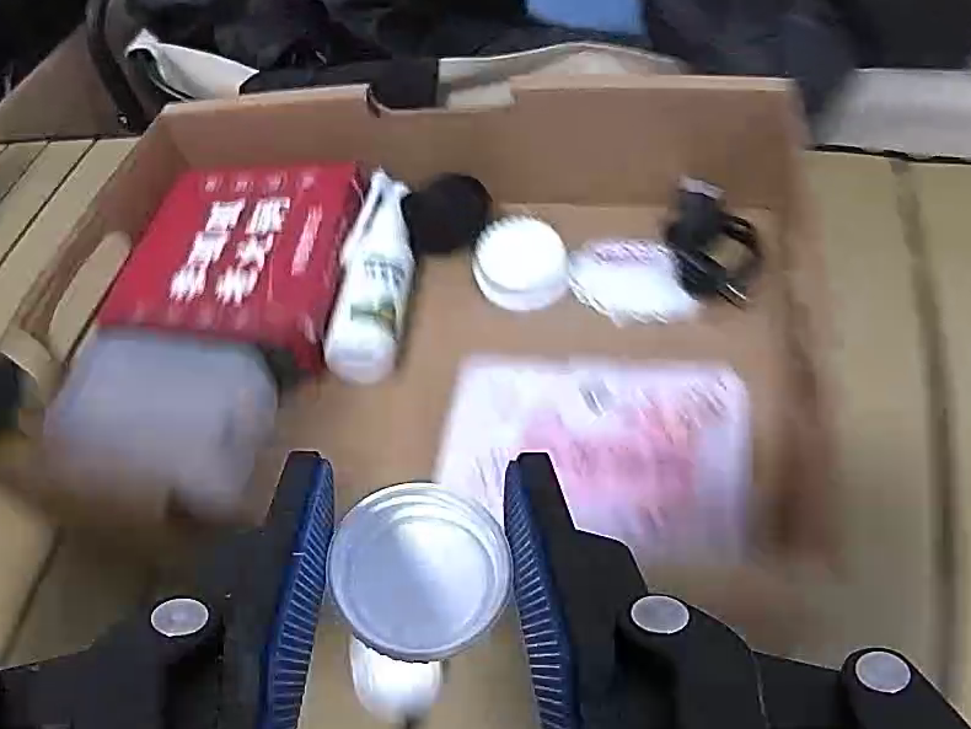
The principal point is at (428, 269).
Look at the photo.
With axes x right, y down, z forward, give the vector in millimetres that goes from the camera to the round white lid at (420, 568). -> (1, 47, 116)
